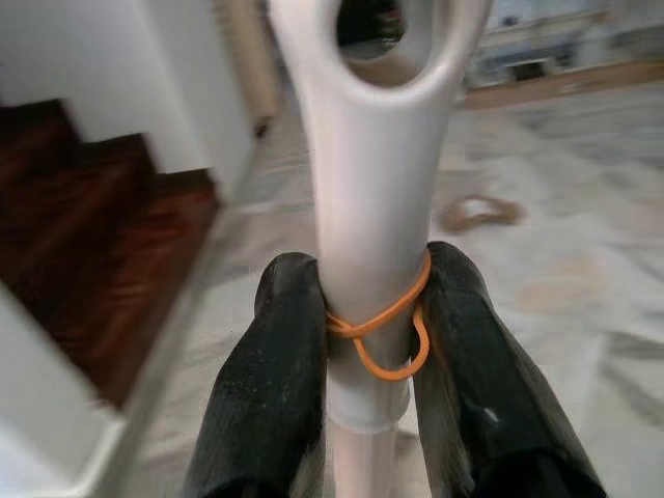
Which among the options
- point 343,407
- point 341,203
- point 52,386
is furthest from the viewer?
point 52,386

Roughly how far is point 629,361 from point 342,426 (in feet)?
3.361

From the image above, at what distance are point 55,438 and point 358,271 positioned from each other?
0.949 meters

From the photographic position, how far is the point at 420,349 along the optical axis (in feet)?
0.243

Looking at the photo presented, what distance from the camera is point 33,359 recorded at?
2.576 feet

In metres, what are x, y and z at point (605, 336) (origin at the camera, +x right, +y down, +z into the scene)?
(0.600, 0.200, 0.958)

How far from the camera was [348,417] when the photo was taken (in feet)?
0.344

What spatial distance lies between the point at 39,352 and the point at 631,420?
112.9 cm

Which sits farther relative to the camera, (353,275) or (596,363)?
(596,363)

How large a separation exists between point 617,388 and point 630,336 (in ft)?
0.469

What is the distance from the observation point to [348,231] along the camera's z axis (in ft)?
0.231

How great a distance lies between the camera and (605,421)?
830 millimetres

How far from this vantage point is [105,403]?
0.879 metres

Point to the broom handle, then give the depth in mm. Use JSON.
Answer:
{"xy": [374, 197], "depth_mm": 66}

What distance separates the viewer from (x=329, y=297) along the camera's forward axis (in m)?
0.080

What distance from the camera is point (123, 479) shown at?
886 mm

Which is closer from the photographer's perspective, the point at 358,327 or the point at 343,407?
the point at 358,327

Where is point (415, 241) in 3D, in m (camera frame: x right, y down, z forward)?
(0.013, -0.001, 0.074)
